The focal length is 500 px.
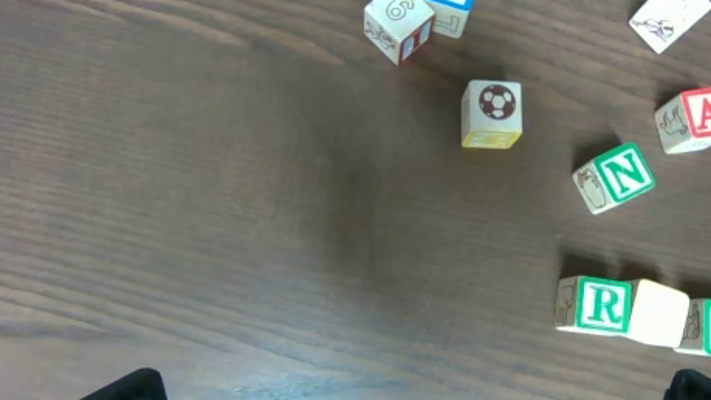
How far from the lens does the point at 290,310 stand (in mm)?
286

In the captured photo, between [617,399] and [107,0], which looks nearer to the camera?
[617,399]

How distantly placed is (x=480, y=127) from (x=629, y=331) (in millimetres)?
136

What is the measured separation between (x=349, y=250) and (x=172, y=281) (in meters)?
0.100

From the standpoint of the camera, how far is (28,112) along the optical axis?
1.040ft

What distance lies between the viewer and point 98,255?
11.67 inches

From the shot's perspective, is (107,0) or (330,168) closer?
(330,168)

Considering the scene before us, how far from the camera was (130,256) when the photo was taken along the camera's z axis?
296 millimetres

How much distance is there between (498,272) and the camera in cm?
28.8

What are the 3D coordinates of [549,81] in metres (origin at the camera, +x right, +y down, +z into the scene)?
(0.124, -0.076, 0.314)

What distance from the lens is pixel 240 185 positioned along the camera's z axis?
303mm

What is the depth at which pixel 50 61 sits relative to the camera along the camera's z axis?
0.324 meters

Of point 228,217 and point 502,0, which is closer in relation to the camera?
point 228,217

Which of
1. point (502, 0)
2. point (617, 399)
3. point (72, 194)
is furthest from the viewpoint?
point (502, 0)

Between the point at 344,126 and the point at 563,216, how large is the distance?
14.3cm

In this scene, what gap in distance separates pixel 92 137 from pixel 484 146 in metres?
0.231

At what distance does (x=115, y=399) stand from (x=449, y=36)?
11.47 inches

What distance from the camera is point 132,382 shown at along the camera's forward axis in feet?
0.297

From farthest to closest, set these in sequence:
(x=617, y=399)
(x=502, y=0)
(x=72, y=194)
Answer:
(x=502, y=0) > (x=72, y=194) > (x=617, y=399)

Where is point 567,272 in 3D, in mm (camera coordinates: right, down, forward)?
(127, 43, 287)

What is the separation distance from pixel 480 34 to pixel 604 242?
15.3 cm

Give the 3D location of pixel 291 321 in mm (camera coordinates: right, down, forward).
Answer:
(-35, 68, 285)

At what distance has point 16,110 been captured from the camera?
31.7 centimetres
